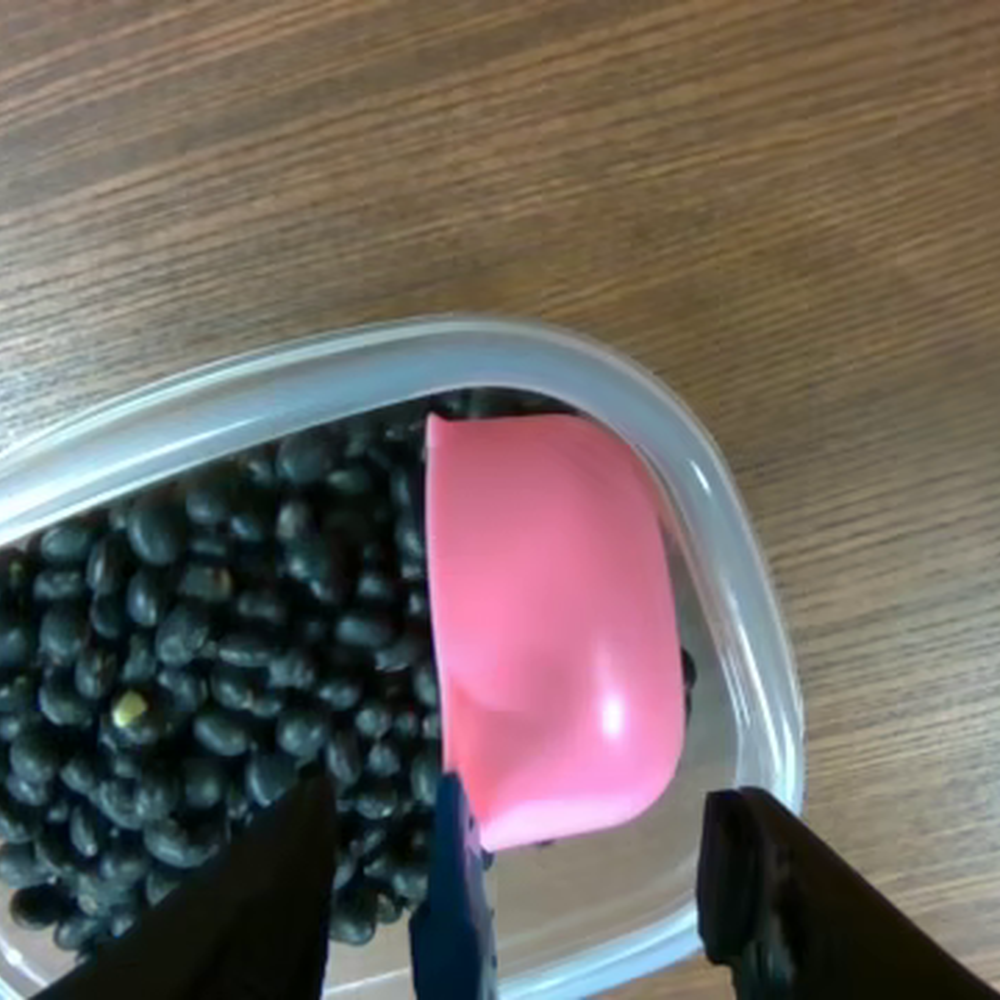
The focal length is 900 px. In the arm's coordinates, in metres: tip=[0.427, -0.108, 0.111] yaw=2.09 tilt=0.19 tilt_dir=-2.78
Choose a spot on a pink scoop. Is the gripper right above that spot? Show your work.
Pink scoop: at (551, 579)
Where the gripper would land: (524, 659)
Error right in the image ≈ 0.004 m
Error up in the image ≈ 0.011 m
Image right, in the arm's axes = (cos(yaw), sin(yaw)) = (cos(2.09), sin(2.09)) = (-0.496, 0.868)
Image up, in the arm's axes = (-sin(yaw), cos(yaw)) = (-0.868, -0.496)
Move = error right * image right + error up * image up = 0.004 * (-0.496, 0.868) + 0.011 * (-0.868, -0.496) = (-0.012, -0.002) m
New position = tip + move = (0.427, -0.108) + (-0.012, -0.002) = (0.415, -0.110) m
Length of the move = sqrt((-0.012)^2 + (-0.002)^2) = 0.012 m
Lined up (within 0.02 m)? 0.012 < 0.02, so yes
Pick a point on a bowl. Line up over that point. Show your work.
Bowl: at (593, 893)
Where the gripper would land: (524, 659)
Error right in the image ≈ 0.013 m
Error up in the image ≈ -0.052 m
Image right, in the arm's axes = (cos(yaw), sin(yaw)) = (cos(2.09), sin(2.09)) = (-0.496, 0.868)
Image up, in the arm's axes = (-sin(yaw), cos(yaw)) = (-0.868, -0.496)
Move = error right * image right + error up * image up = 0.013 * (-0.496, 0.868) + (-0.052) * (-0.868, -0.496) = (0.039, 0.037) m
New position = tip + move = (0.427, -0.108) + (0.039, 0.037) = (0.466, -0.071) m
Length of the move = sqrt(0.039^2 + 0.037^2) = 0.054 m
Lined up before the move (within 0.02 m)? 0.054 >= 0.02, so no
